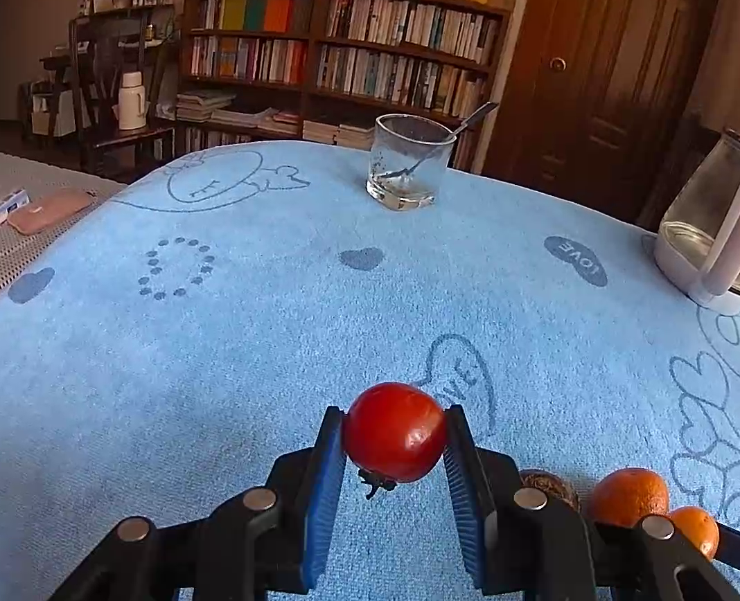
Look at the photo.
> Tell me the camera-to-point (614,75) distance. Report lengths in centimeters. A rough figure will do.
149
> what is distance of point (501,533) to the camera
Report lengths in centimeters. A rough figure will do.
7
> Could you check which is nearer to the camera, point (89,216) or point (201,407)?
point (201,407)
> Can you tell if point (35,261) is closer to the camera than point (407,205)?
Yes.
